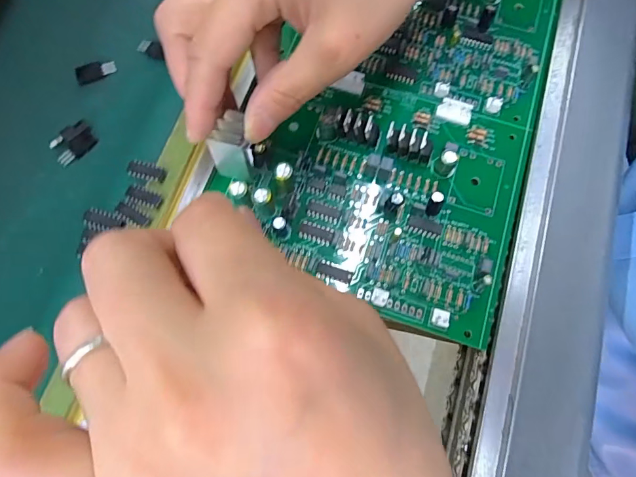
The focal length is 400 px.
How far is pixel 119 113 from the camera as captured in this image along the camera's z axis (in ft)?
0.748

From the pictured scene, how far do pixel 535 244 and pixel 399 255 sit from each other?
0.227 ft

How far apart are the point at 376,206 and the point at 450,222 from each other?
0.041 m

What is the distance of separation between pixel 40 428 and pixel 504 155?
0.237 meters

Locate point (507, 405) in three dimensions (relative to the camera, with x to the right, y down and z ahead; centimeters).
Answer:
(8.8, 7.7, 18.4)

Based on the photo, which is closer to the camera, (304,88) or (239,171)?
(304,88)

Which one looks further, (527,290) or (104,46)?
(104,46)

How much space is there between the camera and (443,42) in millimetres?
251

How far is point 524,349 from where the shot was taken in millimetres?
188

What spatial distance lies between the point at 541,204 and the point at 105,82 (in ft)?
0.839

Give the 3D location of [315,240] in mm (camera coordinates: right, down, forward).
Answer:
(-1, 1, 213)

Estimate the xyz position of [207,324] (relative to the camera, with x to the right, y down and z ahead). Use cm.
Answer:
(-2.2, 1.7, 7.9)

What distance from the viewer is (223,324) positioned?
78 millimetres

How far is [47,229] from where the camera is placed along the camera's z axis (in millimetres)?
205

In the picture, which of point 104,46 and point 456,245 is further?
point 104,46

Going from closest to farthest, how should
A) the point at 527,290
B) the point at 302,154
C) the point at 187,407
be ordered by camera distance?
the point at 187,407 < the point at 527,290 < the point at 302,154

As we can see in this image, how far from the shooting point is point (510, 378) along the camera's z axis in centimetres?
18.9

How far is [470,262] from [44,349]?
7.33 inches

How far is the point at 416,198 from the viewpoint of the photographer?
221mm

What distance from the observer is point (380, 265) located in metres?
0.209

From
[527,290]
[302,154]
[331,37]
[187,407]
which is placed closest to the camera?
[187,407]

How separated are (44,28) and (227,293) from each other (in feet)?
0.874

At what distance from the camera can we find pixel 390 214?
0.218 meters
